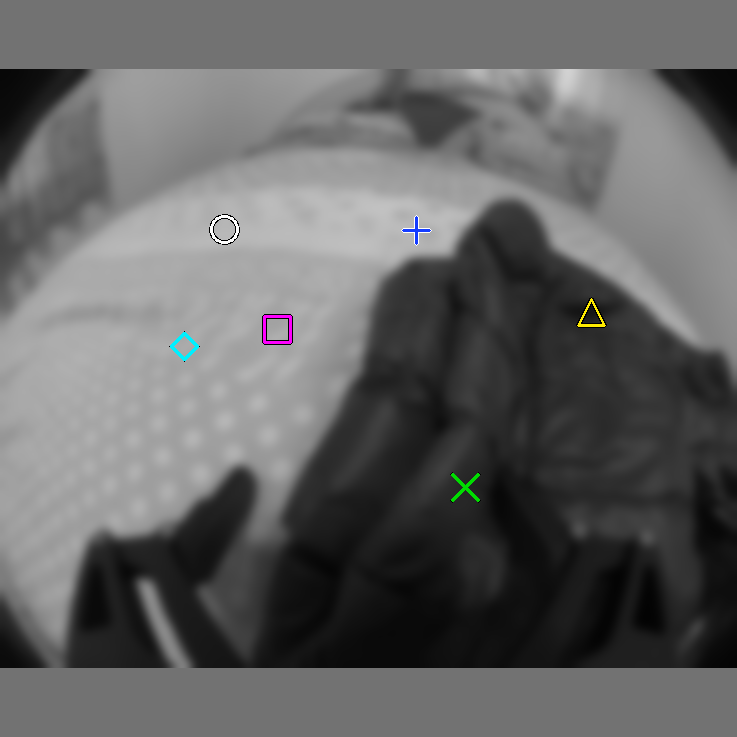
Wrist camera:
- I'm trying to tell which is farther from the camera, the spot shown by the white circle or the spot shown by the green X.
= spot shown by the white circle
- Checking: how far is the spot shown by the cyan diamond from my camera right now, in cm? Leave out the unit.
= 14.9
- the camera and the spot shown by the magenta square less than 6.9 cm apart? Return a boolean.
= false
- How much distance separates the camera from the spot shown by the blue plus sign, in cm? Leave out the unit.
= 27.8
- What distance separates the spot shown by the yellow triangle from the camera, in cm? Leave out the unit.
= 14.7
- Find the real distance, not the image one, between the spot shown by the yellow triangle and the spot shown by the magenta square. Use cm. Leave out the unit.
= 21.1
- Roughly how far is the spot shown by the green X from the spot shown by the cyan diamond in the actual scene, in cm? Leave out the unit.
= 17.1
